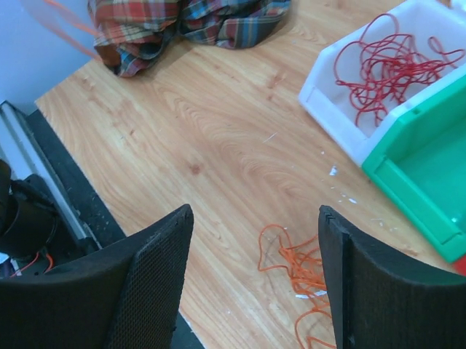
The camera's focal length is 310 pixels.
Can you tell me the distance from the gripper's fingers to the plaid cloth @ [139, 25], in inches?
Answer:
~16.6 in
